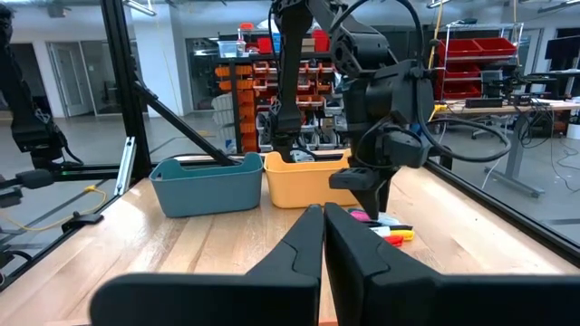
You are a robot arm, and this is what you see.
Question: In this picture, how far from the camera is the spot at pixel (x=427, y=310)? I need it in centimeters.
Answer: 3.8

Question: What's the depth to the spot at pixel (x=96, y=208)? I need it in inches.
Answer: 23.3

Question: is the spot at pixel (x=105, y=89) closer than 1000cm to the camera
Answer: Yes.

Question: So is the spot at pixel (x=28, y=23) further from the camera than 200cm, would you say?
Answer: Yes.

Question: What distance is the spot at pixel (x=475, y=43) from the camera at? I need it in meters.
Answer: 3.478

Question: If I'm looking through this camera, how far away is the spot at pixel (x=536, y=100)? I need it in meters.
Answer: 2.463

